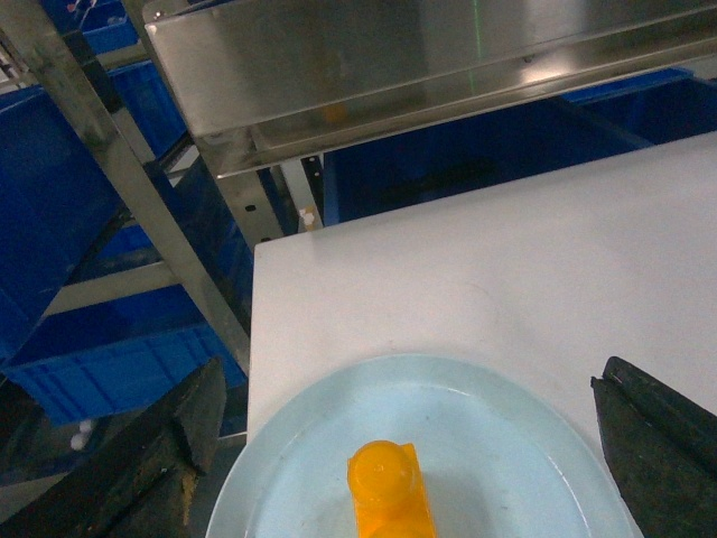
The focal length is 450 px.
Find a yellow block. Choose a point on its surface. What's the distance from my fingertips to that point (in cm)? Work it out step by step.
Where the fingertips would meet: at (405, 381), depth: about 10.0 cm
Yellow block: at (391, 493), depth: about 16.6 cm
Forward = object depth - fingertip depth = 16.6 - 10.0 = 6.6 cm
Right of the fingertips: about 0.1 cm
Down from the fingertips: about 5.7 cm
Total distance = sqrt(forward^2 + right^2 + down^2) = sqrt(6.6^2 + 0.1^2 + 5.7^2) = 8.7 cm
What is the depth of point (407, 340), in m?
0.29
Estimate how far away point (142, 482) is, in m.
0.07
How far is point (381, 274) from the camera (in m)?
0.34
